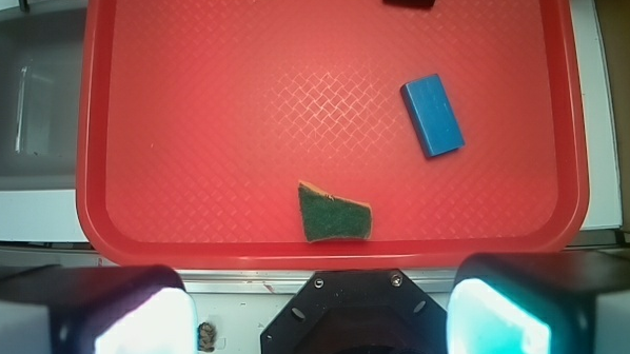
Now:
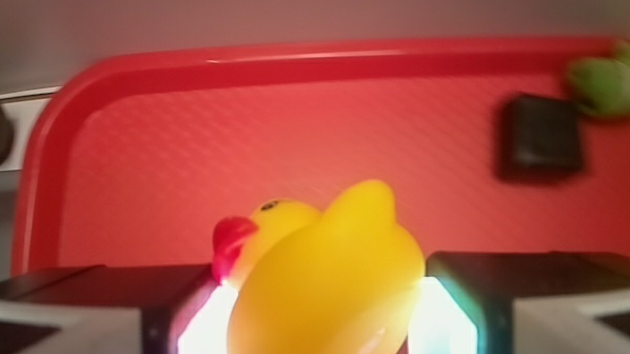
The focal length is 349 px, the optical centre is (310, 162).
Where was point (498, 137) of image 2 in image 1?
out of view
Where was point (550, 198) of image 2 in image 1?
[419, 16]
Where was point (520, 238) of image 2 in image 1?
[393, 39]
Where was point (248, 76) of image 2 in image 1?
out of view
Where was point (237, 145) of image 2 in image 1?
out of view
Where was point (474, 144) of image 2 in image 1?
out of view
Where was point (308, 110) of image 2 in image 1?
out of view
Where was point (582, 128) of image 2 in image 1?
out of view
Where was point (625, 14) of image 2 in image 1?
out of view
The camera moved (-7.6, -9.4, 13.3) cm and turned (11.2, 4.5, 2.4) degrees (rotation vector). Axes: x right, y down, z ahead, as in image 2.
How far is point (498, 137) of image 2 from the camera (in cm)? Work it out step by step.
In image 1: out of view, so can't triangulate
Depth: about 21.1 cm
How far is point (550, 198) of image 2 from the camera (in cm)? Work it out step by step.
In image 1: (419, 16)
Lens distortion: too large to triangulate
Depth: about 20.1 cm
